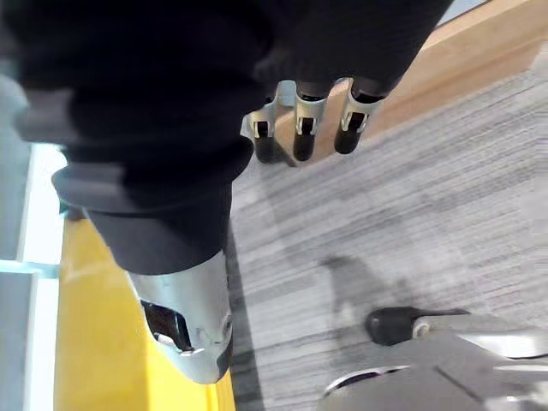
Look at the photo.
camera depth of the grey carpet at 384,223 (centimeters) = 57.5
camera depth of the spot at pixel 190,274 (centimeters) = 6.2
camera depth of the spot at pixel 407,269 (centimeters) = 53.3
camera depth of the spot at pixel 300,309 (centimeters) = 60.9
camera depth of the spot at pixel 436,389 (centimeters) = 16.1
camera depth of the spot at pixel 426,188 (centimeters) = 55.4
